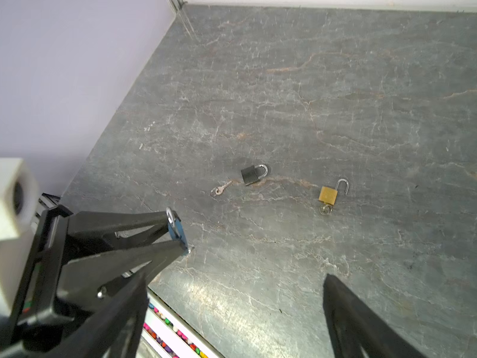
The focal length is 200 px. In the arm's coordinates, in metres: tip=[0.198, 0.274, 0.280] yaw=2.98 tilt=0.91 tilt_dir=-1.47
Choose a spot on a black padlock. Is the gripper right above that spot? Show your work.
Black padlock: pixel (250, 175)
Going straight down, the gripper lands at: (283, 269)
Error right in the picture ~ -0.047 m
Error up in the picture ~ 0.157 m
Picture right, in the arm's axes = (cos(yaw), sin(yaw)) = (cos(2.98), sin(2.98)) = (-0.987, 0.161)
Picture up, in the arm's axes = (-sin(yaw), cos(yaw)) = (-0.161, -0.987)
Move = error right * picture right + error up * picture up = -0.047 * (-0.987, 0.161) + 0.157 * (-0.161, -0.987) = (0.021, -0.163) m
New position = tip + move = (0.198, 0.274) + (0.021, -0.163) = (0.219, 0.111) m
Distance to move = sqrt(0.021**2 + (-0.163)**2) = 0.164 m
Lined up (within 0.02 m)? 0.164 >= 0.02, so no
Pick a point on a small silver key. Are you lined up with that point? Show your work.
Small silver key: pixel (218, 190)
Going straight down, the gripper lands at: (283, 269)
Error right in the picture ~ -0.118 m
Error up in the picture ~ 0.138 m
Picture right, in the arm's axes = (cos(yaw), sin(yaw)) = (cos(2.98), sin(2.98)) = (-0.987, 0.161)
Picture up, in the arm's axes = (-sin(yaw), cos(yaw)) = (-0.161, -0.987)
Move = error right * picture right + error up * picture up = -0.118 * (-0.987, 0.161) + 0.138 * (-0.161, -0.987) = (0.094, -0.155) m
New position = tip + move = (0.198, 0.274) + (0.094, -0.155) = (0.292, 0.119) m
Distance to move = sqrt(0.094**2 + (-0.155)**2) = 0.181 m
Lined up (within 0.02 m)? 0.181 >= 0.02, so no
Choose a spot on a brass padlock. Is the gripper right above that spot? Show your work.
Brass padlock: pixel (327, 197)
Going straight down, the gripper lands at: (283, 269)
Error right in the picture ~ 0.083 m
Error up in the picture ~ 0.105 m
Picture right, in the arm's axes = (cos(yaw), sin(yaw)) = (cos(2.98), sin(2.98)) = (-0.987, 0.161)
Picture up, in the arm's axes = (-sin(yaw), cos(yaw)) = (-0.161, -0.987)
Move = error right * picture right + error up * picture up = 0.083 * (-0.987, 0.161) + 0.105 * (-0.161, -0.987) = (-0.099, -0.090) m
New position = tip + move = (0.198, 0.274) + (-0.099, -0.090) = (0.099, 0.184) m
Distance to move = sqrt((-0.099)**2 + (-0.090)**2) = 0.134 m
Lined up (within 0.02 m)? 0.134 >= 0.02, so no
